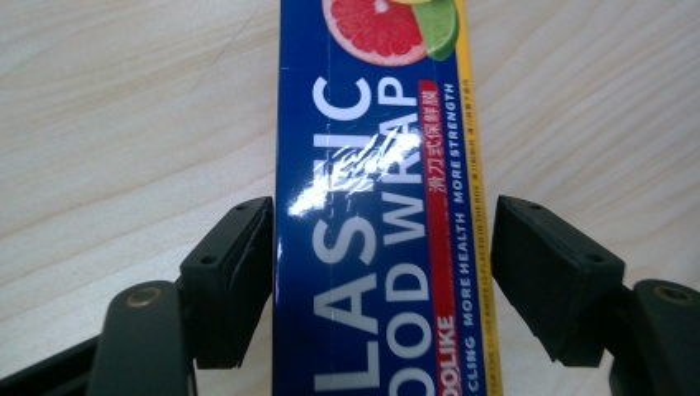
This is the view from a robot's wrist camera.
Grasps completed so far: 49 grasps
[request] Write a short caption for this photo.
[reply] A black gripper straddles a blue food wrap box on a light wood-grain surface.
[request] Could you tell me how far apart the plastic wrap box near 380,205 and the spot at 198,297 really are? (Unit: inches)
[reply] About 1.5 inches apart.
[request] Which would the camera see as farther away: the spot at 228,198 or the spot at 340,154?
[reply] I think the spot at 228,198.
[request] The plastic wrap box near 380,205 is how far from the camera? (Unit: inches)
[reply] It's 2.9 inches away.
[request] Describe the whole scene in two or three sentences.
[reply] A glossy, mostly blue box of plastic food wrap lies on a pale wood-grain surface, with pictures of citrus fruit near the top and white lettering running along its length. Two black gripper fingers sit on either side of it. Light reflects brightly off the middle of the box.
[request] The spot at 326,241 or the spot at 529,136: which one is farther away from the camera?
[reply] The spot at 529,136 lies farther out.
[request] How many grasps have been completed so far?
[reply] So far, 49 grasps have been completed.
